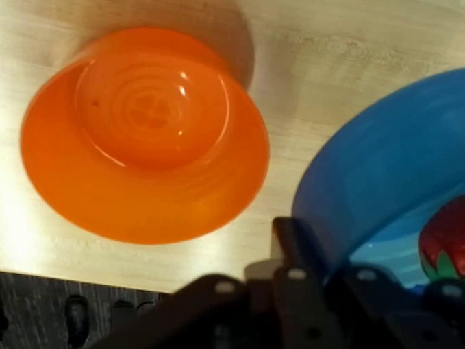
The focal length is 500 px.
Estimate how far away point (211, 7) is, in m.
0.24
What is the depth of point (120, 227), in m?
0.29
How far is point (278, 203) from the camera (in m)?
0.34
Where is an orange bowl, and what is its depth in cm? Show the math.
Position in the image: (145, 138)
Edges: (80, 51), (203, 234)
Apparent size = √((203 - 80)² + (234 - 51)²) = 220 px
Actual size ≈ 11.9 cm
Distance from the camera = focal length · actual size / apparent size = 500 · 11.9 / 220 = 27.0 cm
